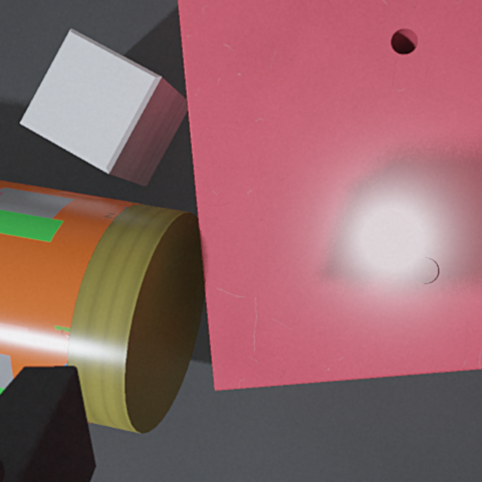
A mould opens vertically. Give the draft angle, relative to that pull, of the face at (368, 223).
90 degrees
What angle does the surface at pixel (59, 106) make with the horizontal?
0 degrees
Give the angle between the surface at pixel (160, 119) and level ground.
90 degrees
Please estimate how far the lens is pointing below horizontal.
78 degrees
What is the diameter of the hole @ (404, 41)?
0.7 cm
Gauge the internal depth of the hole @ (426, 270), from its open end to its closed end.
0.3 cm
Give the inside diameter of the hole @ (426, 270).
0.7 cm
